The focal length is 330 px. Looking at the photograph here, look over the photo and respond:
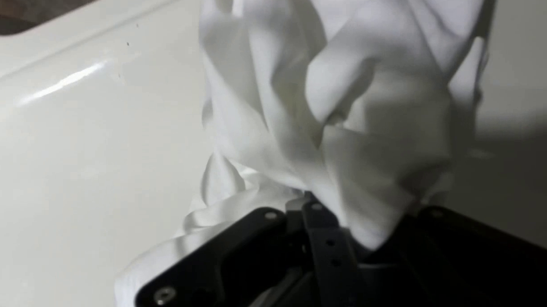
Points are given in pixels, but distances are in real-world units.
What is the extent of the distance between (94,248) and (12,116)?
13.3 cm

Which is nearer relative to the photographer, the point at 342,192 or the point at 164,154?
the point at 342,192

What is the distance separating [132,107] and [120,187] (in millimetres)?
74

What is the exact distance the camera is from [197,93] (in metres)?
0.276

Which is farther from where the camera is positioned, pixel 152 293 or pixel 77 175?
pixel 77 175

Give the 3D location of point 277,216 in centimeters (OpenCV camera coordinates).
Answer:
(0.1, 2.4, 12.5)

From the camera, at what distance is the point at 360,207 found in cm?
11.9

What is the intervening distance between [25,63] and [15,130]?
57 mm

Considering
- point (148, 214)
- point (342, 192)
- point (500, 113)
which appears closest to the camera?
point (342, 192)

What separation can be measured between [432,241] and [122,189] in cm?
26.6

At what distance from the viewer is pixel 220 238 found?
0.110 m

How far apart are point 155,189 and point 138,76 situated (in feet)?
0.331

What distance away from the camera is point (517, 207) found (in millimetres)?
272

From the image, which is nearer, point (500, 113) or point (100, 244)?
point (500, 113)

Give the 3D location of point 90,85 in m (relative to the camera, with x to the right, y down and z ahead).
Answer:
(-0.148, -0.055, 0.266)

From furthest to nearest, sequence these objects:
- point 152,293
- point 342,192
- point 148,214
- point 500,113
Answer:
point 148,214 → point 500,113 → point 342,192 → point 152,293

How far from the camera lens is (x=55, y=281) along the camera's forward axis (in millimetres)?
310

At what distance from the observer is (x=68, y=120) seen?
272mm

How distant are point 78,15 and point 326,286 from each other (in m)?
0.310

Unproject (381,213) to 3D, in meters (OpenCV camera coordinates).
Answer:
(0.039, 0.022, 0.118)

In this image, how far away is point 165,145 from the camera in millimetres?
287

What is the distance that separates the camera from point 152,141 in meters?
0.284

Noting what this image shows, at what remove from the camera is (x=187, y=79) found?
0.892 feet
